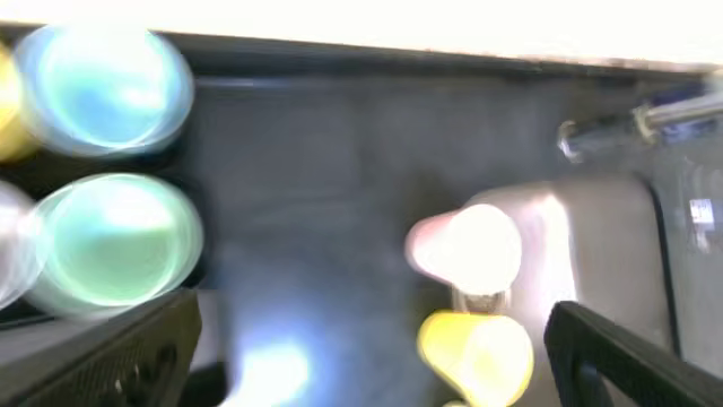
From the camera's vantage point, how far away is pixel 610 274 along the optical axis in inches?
21.48

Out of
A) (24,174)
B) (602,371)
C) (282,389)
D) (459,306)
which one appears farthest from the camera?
(459,306)

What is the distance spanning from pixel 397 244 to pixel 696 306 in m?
0.562

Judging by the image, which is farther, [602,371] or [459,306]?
[459,306]

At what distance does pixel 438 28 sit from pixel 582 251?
392mm

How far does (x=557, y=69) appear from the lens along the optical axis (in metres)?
0.460

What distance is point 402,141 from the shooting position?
39.1 cm

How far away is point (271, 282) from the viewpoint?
1.045 feet

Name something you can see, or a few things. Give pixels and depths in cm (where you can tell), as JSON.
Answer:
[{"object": "blue cup", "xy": [107, 84]}, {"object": "pink cup", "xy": [469, 244], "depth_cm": 33.1}, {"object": "green cup", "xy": [113, 244]}]

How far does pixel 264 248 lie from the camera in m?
0.318

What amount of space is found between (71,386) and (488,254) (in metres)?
0.325

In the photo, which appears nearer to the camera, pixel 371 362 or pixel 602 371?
pixel 602 371

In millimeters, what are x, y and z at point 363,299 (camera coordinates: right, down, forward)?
(10, 92, 357)

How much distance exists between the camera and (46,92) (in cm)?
20.5

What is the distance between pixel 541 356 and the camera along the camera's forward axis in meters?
0.461

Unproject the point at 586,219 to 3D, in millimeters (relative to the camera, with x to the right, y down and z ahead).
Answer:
(342, 23, 533)

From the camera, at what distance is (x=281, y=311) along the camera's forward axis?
0.321m

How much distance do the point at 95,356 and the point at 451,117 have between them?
16.33 inches
